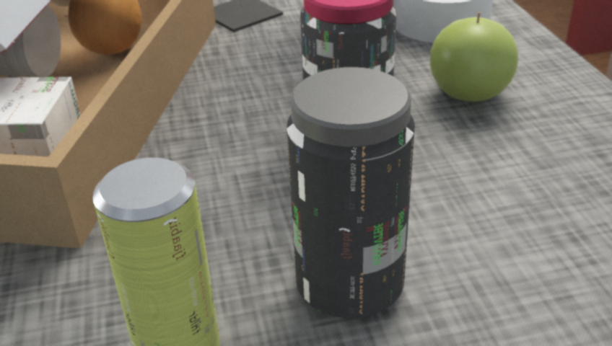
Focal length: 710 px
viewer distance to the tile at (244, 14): 86.3 cm
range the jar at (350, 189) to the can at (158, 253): 11.1 cm
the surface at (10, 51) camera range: 65.5 cm
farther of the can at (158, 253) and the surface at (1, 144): The surface at (1, 144)
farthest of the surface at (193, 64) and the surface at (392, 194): The surface at (193, 64)
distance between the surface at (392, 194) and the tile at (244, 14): 51.4 cm
